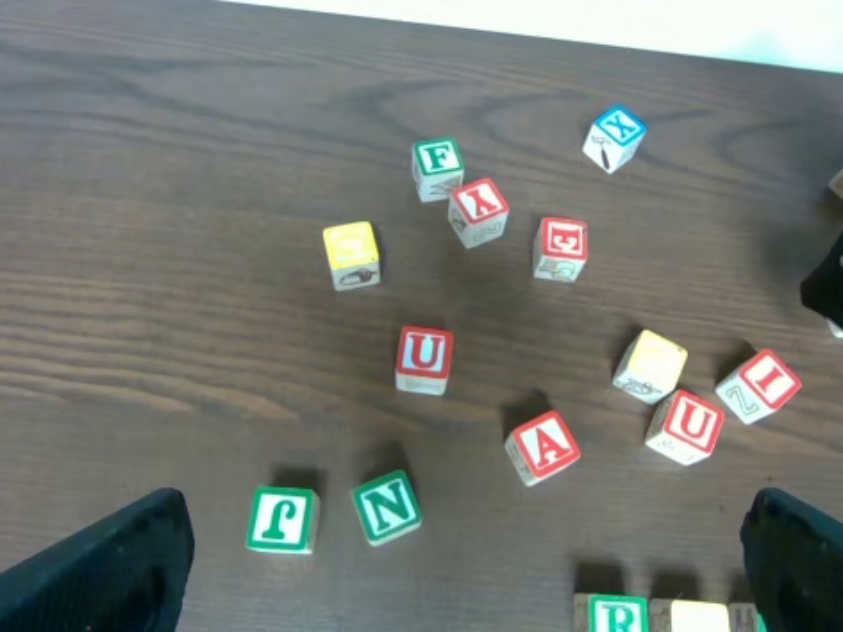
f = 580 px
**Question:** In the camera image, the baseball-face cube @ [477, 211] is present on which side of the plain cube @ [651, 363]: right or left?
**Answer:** Left

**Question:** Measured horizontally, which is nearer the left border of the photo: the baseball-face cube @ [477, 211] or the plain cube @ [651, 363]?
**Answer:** The baseball-face cube

